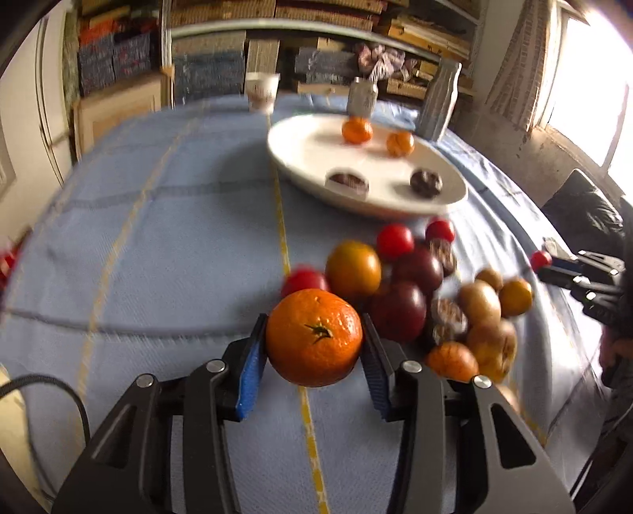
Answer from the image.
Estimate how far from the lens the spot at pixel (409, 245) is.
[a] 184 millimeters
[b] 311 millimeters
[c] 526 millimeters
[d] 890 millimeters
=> a
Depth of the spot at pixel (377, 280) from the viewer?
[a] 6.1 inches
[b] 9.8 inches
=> a
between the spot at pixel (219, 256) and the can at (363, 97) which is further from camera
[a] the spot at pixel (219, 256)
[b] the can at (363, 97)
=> b
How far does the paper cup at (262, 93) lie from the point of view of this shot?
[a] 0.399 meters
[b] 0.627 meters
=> a
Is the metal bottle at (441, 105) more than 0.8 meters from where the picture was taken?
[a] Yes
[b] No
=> b
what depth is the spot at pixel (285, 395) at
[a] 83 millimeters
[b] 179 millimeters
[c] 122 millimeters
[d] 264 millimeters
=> c
